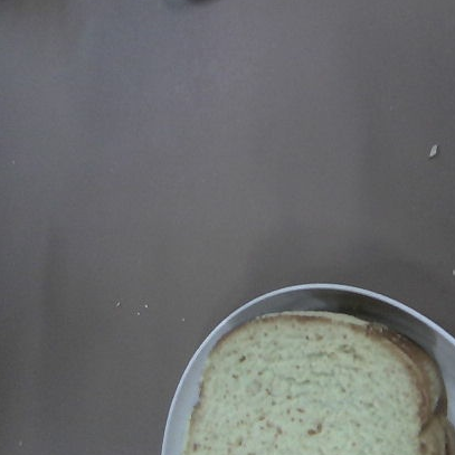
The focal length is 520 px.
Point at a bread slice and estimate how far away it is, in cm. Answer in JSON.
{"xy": [316, 397], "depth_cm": 23.0}
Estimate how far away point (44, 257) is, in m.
0.422
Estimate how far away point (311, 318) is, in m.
0.234
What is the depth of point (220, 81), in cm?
33.7
